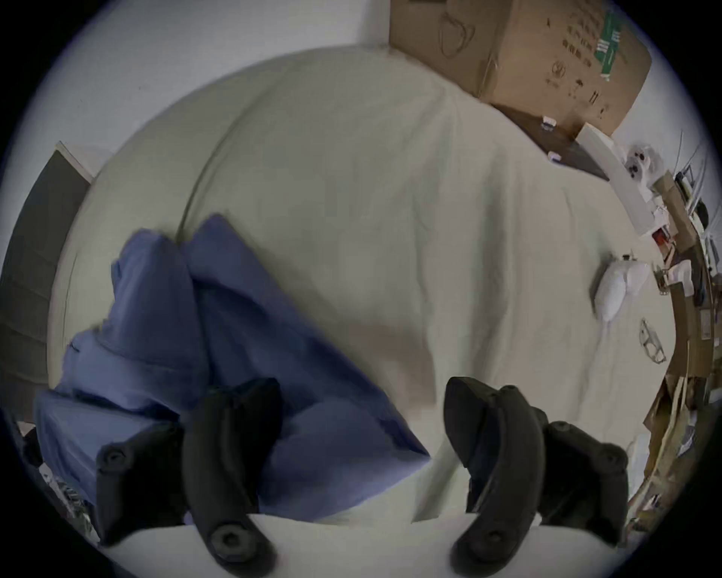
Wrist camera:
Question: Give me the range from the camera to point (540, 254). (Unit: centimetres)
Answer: The depth is 13.5 cm.

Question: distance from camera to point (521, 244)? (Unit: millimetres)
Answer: Around 137 mm.

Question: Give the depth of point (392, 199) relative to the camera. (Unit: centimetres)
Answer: Maybe 15.0 cm.

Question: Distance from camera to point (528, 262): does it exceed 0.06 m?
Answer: yes

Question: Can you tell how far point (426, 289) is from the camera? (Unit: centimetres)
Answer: Depth: 12.8 cm.

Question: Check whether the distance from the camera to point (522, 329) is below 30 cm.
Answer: yes

